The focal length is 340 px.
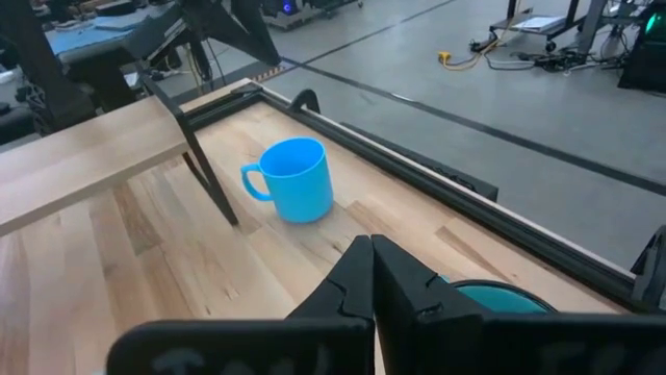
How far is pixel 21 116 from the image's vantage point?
802 mm

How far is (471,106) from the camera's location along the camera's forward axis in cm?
225.3

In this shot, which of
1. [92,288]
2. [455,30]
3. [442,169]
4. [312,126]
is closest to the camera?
[92,288]

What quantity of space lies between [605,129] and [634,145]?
0.17 meters

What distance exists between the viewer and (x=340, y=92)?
2751 mm

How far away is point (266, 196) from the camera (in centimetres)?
48.0

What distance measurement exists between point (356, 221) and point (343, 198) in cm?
5.1

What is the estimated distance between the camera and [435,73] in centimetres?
272.7

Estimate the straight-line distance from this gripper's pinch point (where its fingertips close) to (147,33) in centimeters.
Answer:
27.7

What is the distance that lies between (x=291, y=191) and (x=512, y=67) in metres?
2.75

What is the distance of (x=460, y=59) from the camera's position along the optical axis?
282.7cm

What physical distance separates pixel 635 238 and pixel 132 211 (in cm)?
169.0

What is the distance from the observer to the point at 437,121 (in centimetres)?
218.9

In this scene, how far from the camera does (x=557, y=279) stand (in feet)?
1.11

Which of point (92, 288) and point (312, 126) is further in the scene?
point (312, 126)

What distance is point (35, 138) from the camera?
0.83 meters

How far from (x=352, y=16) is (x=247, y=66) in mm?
1689

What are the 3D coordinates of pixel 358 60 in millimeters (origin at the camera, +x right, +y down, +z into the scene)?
(230, -1205, 3182)

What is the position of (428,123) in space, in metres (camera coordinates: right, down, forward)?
(0.610, -0.422, 2.186)

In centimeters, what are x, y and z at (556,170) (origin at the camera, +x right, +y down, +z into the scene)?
(110.4, -9.1, 166.4)

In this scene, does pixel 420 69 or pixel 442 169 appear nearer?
pixel 442 169

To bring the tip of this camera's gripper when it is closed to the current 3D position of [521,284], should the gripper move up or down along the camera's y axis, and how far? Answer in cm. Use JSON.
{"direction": "down", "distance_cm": 8.0}

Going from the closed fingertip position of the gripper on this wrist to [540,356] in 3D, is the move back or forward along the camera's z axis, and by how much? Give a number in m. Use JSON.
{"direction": "back", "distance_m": 0.074}

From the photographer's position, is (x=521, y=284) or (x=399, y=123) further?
(x=399, y=123)

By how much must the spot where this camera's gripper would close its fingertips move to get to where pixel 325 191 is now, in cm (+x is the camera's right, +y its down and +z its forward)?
(-2.2, -1.5, 32.8)

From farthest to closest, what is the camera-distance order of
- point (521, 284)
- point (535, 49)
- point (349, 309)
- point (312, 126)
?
point (535, 49)
point (312, 126)
point (521, 284)
point (349, 309)

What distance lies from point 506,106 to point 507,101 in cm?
6.7
